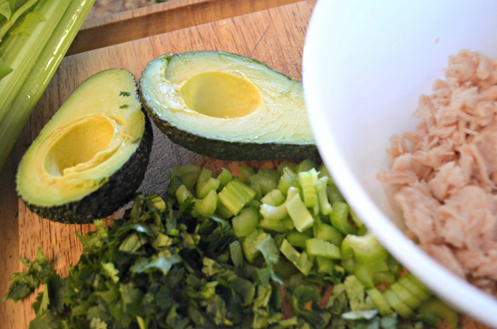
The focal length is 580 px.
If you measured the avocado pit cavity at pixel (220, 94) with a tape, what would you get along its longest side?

1.6 inches

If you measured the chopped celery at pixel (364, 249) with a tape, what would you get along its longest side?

0.8 inches

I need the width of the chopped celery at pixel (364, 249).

0.5 inches

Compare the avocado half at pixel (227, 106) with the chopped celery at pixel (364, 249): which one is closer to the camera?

The chopped celery

